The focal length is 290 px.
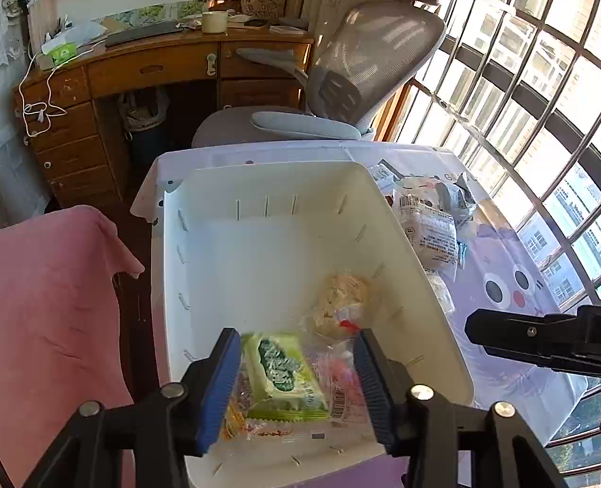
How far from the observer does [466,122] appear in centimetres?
67.8

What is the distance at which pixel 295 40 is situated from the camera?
0.89 metres

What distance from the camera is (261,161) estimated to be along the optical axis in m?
0.48

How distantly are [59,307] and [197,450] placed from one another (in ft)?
1.71

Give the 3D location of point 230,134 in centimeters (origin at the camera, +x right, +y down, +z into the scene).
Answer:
(-21.7, -34.5, 85.3)

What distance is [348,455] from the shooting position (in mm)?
191

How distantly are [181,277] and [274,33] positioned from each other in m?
1.01

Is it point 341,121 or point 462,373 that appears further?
point 341,121

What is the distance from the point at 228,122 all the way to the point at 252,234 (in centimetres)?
68.4

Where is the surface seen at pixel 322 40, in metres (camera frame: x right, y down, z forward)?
(0.085, -0.750, 0.880)

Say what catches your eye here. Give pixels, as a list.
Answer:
- green snack packet [283,374]

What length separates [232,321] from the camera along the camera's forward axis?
30.2 cm

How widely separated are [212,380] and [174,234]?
0.25 meters

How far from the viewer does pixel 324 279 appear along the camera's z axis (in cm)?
32.9

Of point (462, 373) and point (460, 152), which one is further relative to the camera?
point (460, 152)

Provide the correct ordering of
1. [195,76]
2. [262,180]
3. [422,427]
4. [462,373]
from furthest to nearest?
[195,76]
[262,180]
[462,373]
[422,427]

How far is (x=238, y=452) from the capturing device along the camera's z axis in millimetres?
217

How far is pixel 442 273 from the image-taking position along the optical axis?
395 millimetres
